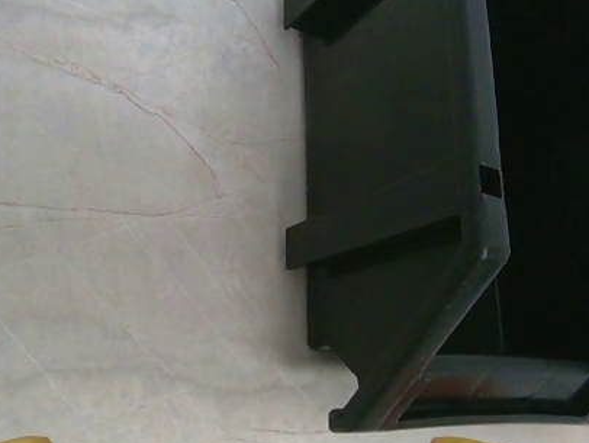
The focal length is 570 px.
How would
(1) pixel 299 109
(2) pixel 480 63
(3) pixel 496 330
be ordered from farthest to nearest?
1. (3) pixel 496 330
2. (1) pixel 299 109
3. (2) pixel 480 63

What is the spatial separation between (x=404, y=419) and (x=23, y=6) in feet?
0.52

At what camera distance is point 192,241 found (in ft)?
0.57

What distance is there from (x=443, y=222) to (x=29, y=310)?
105 millimetres

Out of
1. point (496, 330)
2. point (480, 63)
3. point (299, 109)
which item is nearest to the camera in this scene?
point (480, 63)

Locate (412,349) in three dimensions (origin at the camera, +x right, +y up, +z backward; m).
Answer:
(0.028, -0.031, -0.139)

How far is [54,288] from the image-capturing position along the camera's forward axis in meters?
0.14

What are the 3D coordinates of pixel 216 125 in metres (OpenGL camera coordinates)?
(-0.026, 0.032, -0.190)

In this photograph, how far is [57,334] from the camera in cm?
14.2

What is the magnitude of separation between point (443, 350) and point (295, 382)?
0.230ft

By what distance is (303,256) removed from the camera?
0.18 m

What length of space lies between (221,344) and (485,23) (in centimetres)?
11.2

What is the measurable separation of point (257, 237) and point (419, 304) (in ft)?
0.22

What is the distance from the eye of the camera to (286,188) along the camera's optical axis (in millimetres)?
200

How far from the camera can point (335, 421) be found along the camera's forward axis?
0.15m

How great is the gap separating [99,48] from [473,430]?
194 mm

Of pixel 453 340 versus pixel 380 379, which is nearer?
pixel 380 379

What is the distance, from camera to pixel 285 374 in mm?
180

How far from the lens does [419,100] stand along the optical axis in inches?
6.27

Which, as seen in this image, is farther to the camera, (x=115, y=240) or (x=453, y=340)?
(x=453, y=340)

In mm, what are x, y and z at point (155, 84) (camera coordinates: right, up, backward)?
(-44, 43, -180)

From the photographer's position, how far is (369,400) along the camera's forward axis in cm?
14.7
